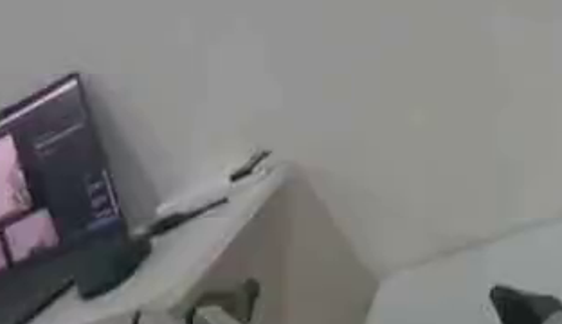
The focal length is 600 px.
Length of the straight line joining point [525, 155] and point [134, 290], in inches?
Just about 19.2 in.
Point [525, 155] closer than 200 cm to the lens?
Yep.
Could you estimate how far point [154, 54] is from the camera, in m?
I'd estimate 0.873 m.
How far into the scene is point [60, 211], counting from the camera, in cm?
Its depth is about 94.9 cm.
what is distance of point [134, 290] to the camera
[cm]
Maybe 61.0 cm.
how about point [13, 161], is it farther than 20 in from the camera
Yep.
